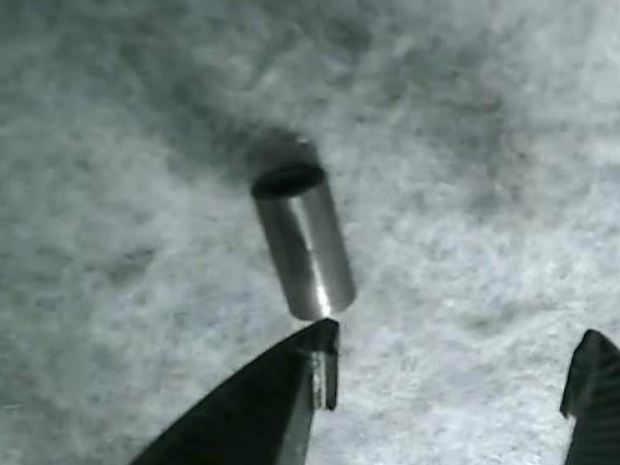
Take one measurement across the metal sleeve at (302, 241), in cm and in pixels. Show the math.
Real span ≈ 1.8 cm
Endpoints: (271, 251), (341, 229)
Span in the image = √((341 − 271)² + (251 − 229)²) = 73 px
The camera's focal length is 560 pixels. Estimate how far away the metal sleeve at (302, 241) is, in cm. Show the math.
Distance from the camera = focal length × real span ÷ span in the image = 560 × 1.8 ÷ 73 = 13.8 cm
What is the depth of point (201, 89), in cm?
12.4
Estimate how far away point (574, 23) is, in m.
0.113
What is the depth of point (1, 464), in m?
0.194
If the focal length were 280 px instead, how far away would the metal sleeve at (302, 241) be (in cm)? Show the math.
Distance from the camera = focal length × real span ÷ span in the image = 280 × 1.8 ÷ 73 = 6.9 cm
